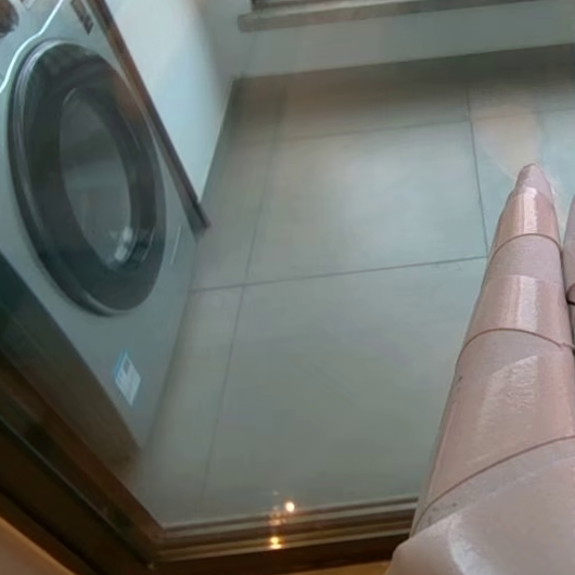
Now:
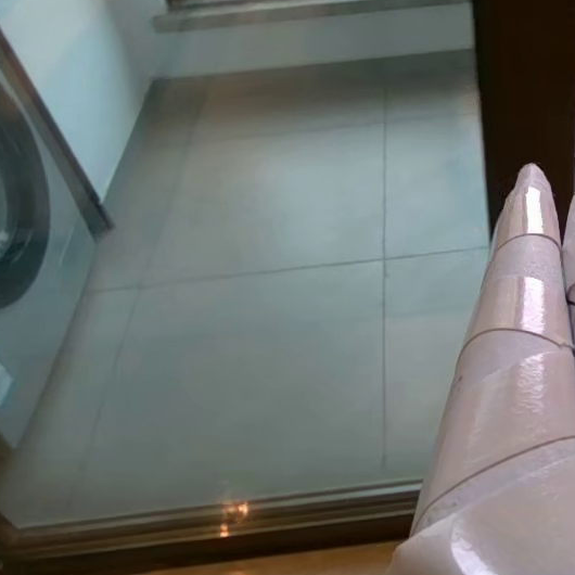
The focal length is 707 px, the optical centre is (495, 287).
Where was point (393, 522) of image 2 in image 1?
hidden
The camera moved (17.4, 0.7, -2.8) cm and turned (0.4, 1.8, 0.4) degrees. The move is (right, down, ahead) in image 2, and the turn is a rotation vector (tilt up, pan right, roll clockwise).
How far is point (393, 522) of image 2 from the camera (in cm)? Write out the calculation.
Match in image 1: hidden, so can't triangulate
Depth ≈ 114.7 cm
